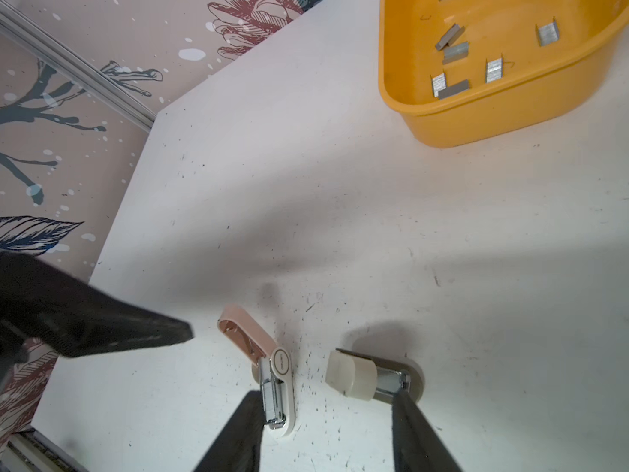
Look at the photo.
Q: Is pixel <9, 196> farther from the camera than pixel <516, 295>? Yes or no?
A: Yes
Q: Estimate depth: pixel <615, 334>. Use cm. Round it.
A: That's 15 centimetres.
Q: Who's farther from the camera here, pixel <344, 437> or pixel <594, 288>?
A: Pixel <344, 437> is the farther one.
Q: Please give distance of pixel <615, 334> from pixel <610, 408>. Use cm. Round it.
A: Just about 4 centimetres.
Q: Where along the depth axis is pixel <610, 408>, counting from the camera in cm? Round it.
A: Maybe 15 centimetres.
